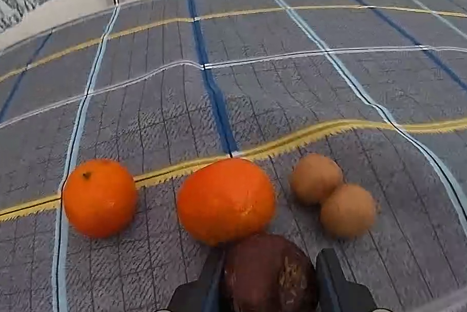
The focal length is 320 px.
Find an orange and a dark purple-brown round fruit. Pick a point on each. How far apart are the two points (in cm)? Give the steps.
Orange: pixel (225, 201), depth ~ 11.5 cm
Dark purple-brown round fruit: pixel (270, 282), depth ~ 9.6 cm
Difference in the image plane ~ 3.0 cm
Depth difference = 11.5 - 9.6 = 1.9 cm
Distance = sqrt(difference in the image plane**2 + depth difference**2) = sqrt(3.0**2 + 1.9**2) = 3.6 cm
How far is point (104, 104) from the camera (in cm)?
21.1
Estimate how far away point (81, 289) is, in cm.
12.3
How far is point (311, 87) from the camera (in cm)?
22.0
